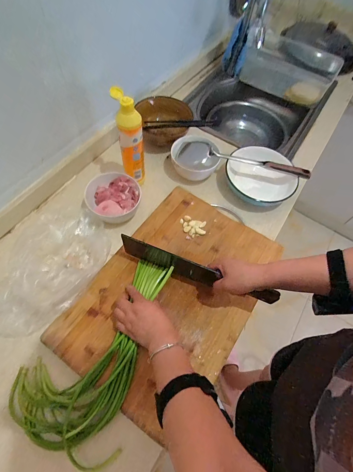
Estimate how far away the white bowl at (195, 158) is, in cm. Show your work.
Endpoints: (170, 159), (221, 159)
Real size ~ 13.8 cm
Size in pixels = 221 - 170 = 51 px
Focal length ~ 250 px
Distance from the camera = focal length * real size / size in pixels = 250 * 13.8 / 51 = 67.6 cm
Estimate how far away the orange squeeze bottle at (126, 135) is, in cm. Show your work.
Endpoints: (122, 90), (140, 184)
Real size ~ 22.2 cm
Size in pixels = sqrt((140 - 122)**2 + (184 - 90)**2) = 96 px
Distance from the camera = focal length * real size / size in pixels = 250 * 22.2 / 96 = 57.8 cm
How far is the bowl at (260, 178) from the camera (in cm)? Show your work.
Endpoints: (226, 178), (299, 178)
Real size ~ 20.4 cm
Size in pixels = 299 - 226 = 73 px
Distance from the camera = focal length * real size / size in pixels = 250 * 20.4 / 73 = 69.9 cm
